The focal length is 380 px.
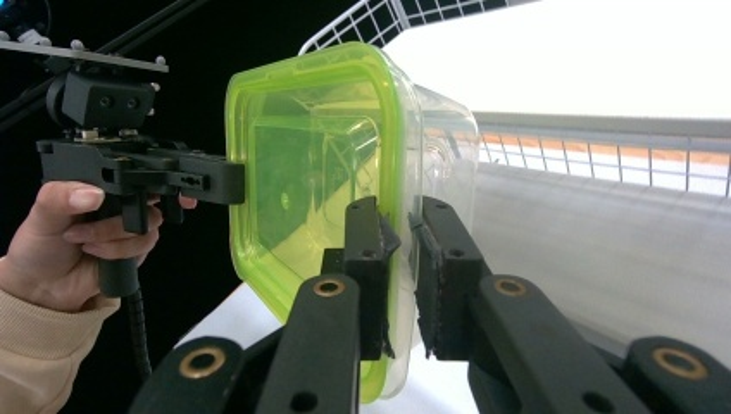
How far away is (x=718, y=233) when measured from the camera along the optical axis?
0.953 ft

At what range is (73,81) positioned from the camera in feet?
0.732

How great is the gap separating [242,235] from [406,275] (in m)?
0.167

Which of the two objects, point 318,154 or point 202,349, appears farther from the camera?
point 318,154

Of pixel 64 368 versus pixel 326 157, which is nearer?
pixel 326 157

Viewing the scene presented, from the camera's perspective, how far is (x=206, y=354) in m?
0.057

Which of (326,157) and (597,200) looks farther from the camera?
(597,200)

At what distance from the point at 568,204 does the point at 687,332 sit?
5.96 inches

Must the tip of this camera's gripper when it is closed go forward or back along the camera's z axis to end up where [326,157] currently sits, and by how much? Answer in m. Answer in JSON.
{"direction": "forward", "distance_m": 0.071}

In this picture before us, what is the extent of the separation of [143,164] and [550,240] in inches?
13.47

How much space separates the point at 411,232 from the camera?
10.0 cm

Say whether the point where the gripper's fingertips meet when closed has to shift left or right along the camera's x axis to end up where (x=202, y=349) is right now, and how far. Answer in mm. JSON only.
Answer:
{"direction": "left", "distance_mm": 33}

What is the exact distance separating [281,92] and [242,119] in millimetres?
39

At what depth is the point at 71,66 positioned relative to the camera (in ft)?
0.754

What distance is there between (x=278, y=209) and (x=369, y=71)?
0.138 meters

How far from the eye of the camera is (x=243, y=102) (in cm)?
20.9

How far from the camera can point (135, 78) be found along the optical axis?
0.840 ft

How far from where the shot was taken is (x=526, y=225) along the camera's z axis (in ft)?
1.261

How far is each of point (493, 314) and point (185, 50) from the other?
46.36 inches

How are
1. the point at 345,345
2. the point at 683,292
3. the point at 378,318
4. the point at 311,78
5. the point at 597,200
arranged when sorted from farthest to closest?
the point at 597,200 → the point at 683,292 → the point at 311,78 → the point at 378,318 → the point at 345,345

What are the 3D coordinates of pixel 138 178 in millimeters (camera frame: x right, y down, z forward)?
(-126, -16, 207)

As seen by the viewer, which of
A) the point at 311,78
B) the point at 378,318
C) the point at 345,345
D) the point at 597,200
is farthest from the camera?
the point at 597,200

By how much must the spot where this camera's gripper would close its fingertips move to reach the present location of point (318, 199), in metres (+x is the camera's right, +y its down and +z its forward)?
(-0.033, -0.010, 0.080)

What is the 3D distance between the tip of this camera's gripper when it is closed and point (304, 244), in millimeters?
107

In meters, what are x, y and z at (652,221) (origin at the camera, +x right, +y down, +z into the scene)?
(0.249, 0.013, 0.322)

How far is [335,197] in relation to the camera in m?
0.186

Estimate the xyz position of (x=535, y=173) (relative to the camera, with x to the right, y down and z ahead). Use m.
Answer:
(0.197, -0.038, 0.431)
